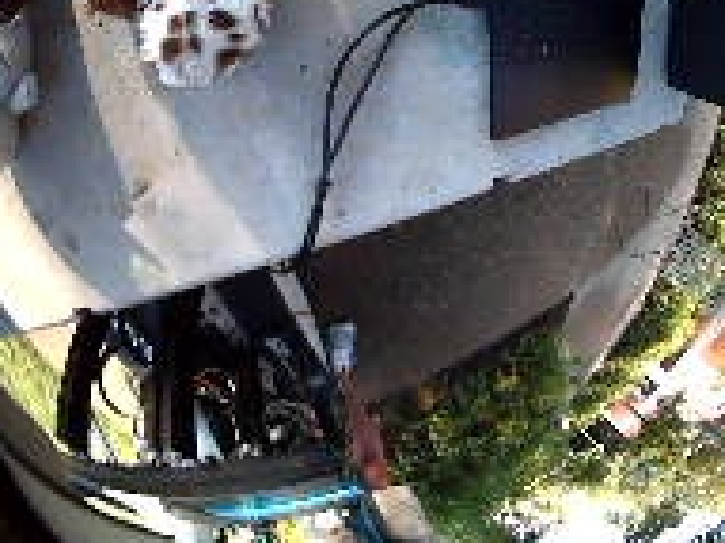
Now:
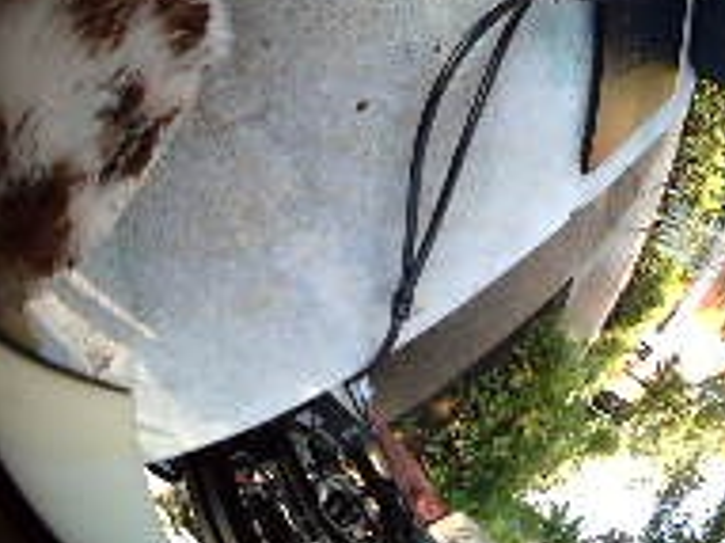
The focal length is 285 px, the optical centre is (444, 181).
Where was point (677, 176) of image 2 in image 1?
[697, 209]
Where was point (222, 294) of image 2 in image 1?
[223, 154]
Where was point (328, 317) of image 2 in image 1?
[278, 189]
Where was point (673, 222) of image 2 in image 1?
[689, 255]
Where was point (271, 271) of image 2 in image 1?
[250, 147]
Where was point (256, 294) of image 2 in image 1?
[240, 159]
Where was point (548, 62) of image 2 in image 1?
[440, 52]
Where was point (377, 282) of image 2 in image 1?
[310, 174]
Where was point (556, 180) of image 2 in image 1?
[462, 139]
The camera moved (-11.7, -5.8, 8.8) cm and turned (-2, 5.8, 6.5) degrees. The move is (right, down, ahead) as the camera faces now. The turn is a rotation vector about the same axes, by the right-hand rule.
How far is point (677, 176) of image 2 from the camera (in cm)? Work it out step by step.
Match in image 1: (697, 209)
Lens distortion: too large to triangulate
Depth ≈ 321.9 cm
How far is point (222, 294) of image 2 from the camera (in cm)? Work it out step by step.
Match in image 1: (223, 154)
Lens distortion: too large to triangulate
Depth ≈ 10.2 cm
